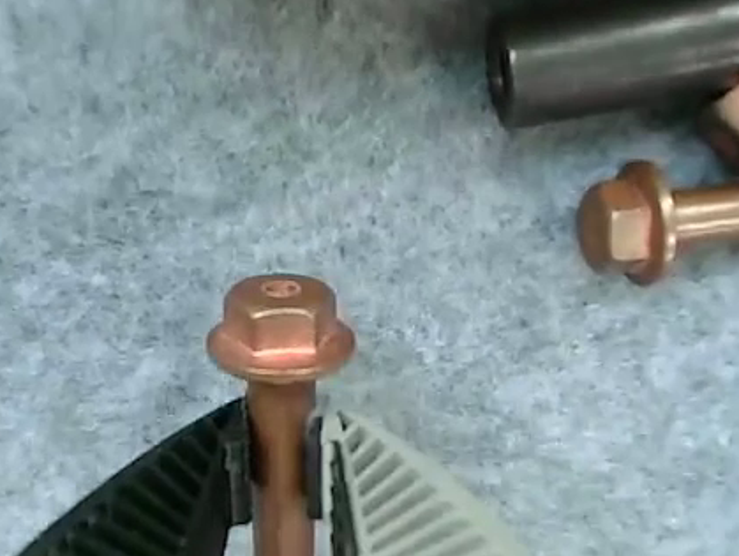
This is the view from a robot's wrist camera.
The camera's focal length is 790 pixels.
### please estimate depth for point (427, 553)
The camera is 92 millimeters from point (427, 553).

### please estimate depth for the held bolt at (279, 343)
The camera is 105 millimeters from the held bolt at (279, 343).

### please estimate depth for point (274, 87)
The camera is 126 millimeters from point (274, 87).

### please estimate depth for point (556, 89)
The camera is 117 millimeters from point (556, 89).

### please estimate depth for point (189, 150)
The camera is 128 millimeters from point (189, 150).

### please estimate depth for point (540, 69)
The camera is 115 millimeters from point (540, 69).

